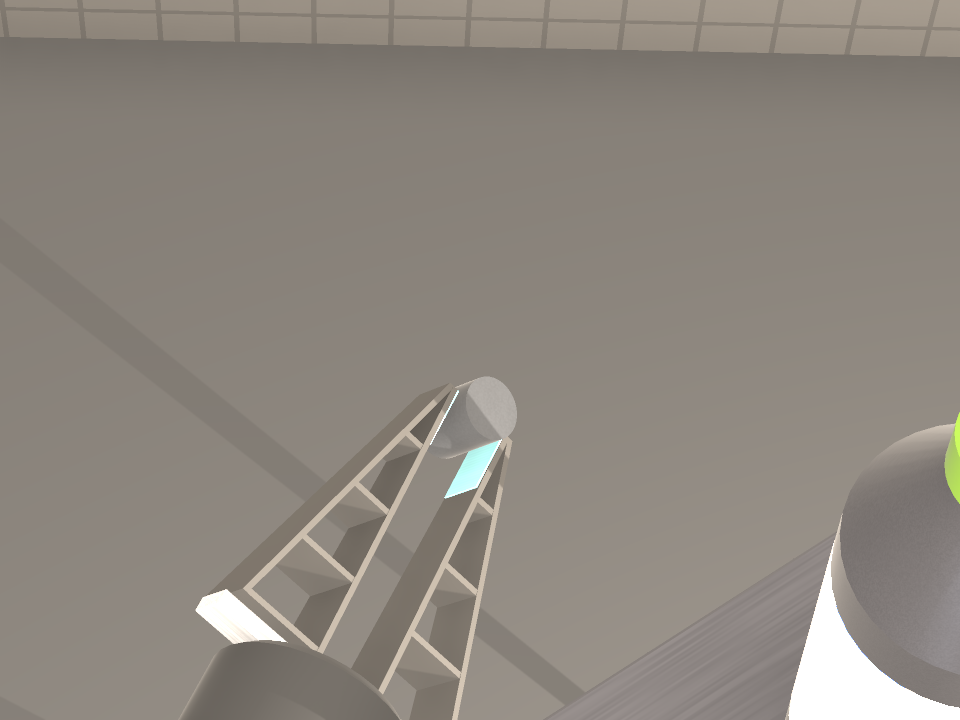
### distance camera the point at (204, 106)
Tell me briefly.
Approximately 121.8 centimeters.

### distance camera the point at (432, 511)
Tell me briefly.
Approximately 112.6 centimeters.

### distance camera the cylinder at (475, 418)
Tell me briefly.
Approximately 100.0 centimeters.

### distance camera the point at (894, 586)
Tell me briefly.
Approximately 69.3 centimeters.

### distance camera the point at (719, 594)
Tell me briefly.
Approximately 111.3 centimeters.

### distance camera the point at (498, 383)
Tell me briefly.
Approximately 101.0 centimeters.

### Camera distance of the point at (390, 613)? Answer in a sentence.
The depth is 98.2 centimeters.

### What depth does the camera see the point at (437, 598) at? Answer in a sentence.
The camera is 99.7 centimeters from the point at (437, 598).

